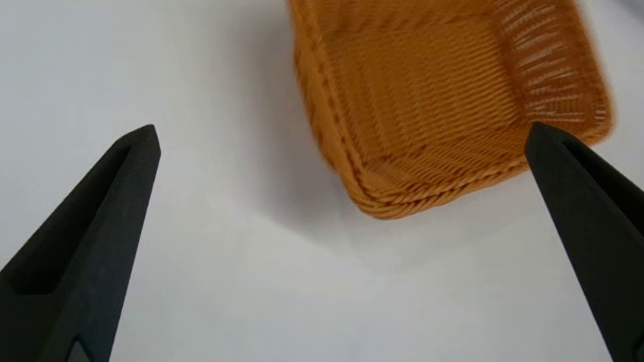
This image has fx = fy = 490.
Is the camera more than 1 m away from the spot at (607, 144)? no
